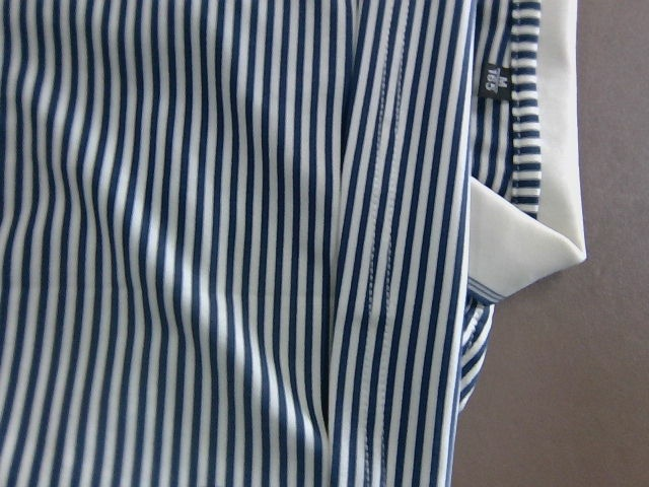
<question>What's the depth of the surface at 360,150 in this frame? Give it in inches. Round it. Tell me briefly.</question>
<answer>It's roughly 7 inches from the lens.</answer>
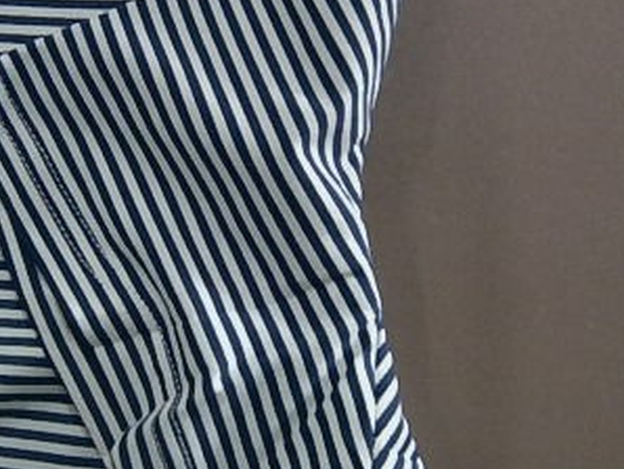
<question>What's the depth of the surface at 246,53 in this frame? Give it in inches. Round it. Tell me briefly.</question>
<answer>It's roughly 12 inches from the lens.</answer>
